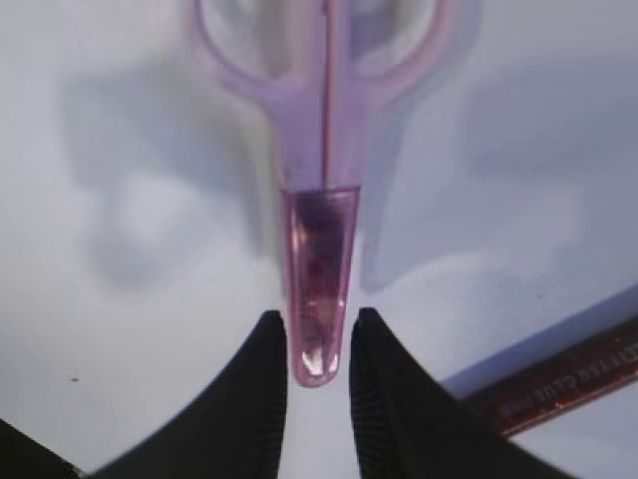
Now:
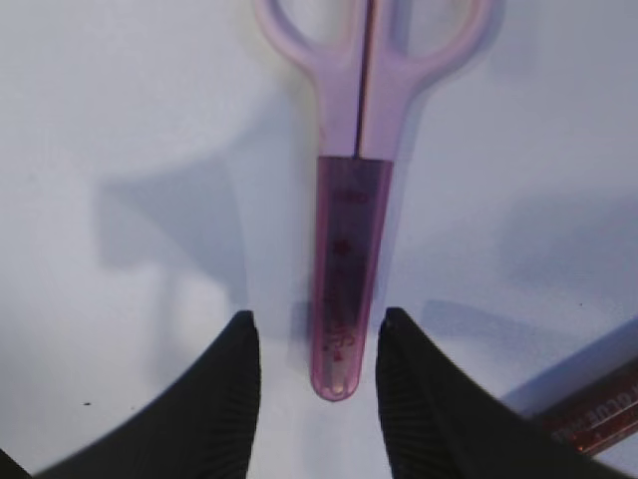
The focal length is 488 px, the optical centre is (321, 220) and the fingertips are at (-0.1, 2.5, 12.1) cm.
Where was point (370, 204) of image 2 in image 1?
[340, 227]
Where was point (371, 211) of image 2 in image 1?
[341, 232]
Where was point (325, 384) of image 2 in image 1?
[305, 371]
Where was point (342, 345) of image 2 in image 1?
[320, 337]
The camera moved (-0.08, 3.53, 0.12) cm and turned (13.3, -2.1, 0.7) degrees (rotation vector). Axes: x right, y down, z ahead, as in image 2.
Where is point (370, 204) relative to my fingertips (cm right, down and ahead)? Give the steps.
Same point in image 1: (340, 227)
Lens distortion: small
With the camera's turn undone = (340, 227) rotated by (-13.3, 2.1, -0.7) degrees = (360, 343)
Parallax in y = 343 - 204 = 139 px
Pixels from centre = 343 - 220 = 123 px
Depth = (focal length · move down - pixels from centre · move ahead) / parallax = (488 · 3.53 - 123 · 0.12) / 139 = (1722.64 - 14.76) / 139 = 1707.88 / 139 = 12.3 cm
Right of the camera = (x - centre x) · depth / focal length = (370 - 321) · 12.3 / 488 = 1.2 cm
Down from the camera = (y - centre y) · depth / focal length = (204 - 220) · 12.3 / 488 = -0.4 cm
Offset = (right, down, depth) - fingertips = (1.2, -0.4, 12.3) - (-0.1, 2.5, 12.1) = (1.3, -2.9, 0.2) cm
Between the fingers? no
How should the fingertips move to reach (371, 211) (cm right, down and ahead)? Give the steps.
Same point in image 1: (341, 232)
Lens distortion: small
With the camera's turn undone = (341, 232) rotated by (-13.3, 2.1, -0.7) degrees = (361, 348)
Parallax in y = 348 - 211 = 137 px
Pixels from centre = 348 - 220 = 128 px
Depth = (focal length · move down - pixels from centre · move ahead) / parallax = (488 · 3.53 - 128 · 0.12) / 137 = (1722.64 - 15.36) / 137 = 1707.28 / 137 = 12.5 cm
Right of the camera = (x - centre x) · depth / focal length = (371 - 321) · 12.5 / 488 = 1.3 cm
Down from the camera = (y - centre y) · depth / focal length = (211 - 220) · 12.5 / 488 = -0.2 cm
Offset = (right, down, depth) - fingertips = (1.3, -0.2, 12.5) - (-0.1, 2.5, 12.1) = (1.4, -2.7, 0.4) cm
Between the fingers? no
